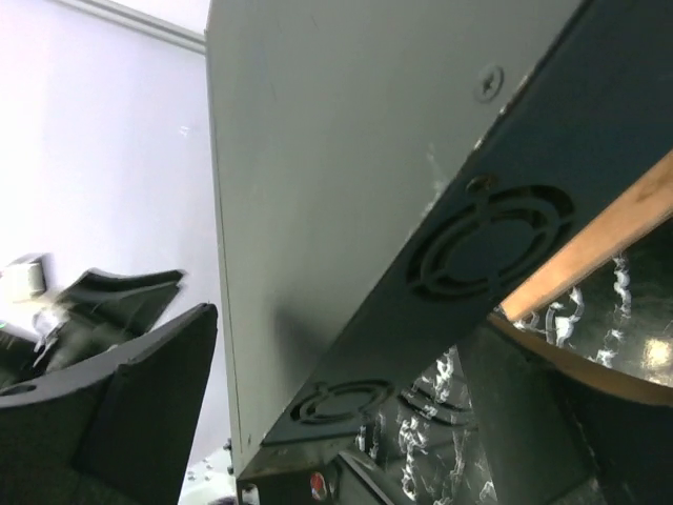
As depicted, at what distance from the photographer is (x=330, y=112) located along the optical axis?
0.384 ft

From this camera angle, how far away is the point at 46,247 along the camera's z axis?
0.786m

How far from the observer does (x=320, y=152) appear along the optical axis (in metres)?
0.121

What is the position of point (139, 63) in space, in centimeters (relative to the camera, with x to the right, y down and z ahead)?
(-41.1, -39.4, 83.2)

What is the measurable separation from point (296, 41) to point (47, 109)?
2.764ft

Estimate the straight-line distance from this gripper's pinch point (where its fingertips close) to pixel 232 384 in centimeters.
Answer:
8.1

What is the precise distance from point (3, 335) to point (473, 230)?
1.747 feet

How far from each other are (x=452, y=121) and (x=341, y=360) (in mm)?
69

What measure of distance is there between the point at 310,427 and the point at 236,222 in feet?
0.372

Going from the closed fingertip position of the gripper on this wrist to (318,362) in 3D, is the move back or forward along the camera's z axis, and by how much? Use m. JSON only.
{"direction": "back", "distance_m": 0.038}

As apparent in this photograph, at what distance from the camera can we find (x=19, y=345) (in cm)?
44.1

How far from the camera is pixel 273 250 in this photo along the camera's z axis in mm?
155

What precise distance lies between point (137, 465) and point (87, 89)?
3.006 ft

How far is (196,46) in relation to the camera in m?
0.859

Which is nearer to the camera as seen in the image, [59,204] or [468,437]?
[468,437]

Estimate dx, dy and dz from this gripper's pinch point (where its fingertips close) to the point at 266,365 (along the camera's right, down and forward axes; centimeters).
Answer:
(-2.6, 2.1, 0.4)

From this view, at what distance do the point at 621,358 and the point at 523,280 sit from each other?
0.960ft

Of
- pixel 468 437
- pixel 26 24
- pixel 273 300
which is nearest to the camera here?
pixel 273 300

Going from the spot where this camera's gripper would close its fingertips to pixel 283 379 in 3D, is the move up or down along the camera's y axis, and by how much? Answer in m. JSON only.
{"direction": "down", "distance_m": 0.021}

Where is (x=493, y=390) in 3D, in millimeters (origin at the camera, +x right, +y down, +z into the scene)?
(42, 37, 113)

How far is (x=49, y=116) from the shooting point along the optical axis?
77.1 cm

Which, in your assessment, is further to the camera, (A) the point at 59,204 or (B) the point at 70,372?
(A) the point at 59,204

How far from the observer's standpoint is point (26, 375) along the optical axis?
0.451 metres

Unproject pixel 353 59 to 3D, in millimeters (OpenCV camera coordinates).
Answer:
(3, -51, 106)

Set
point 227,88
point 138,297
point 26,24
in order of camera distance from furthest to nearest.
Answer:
point 26,24 → point 138,297 → point 227,88

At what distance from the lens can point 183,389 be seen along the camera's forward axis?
0.380ft

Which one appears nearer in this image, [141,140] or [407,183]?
[407,183]
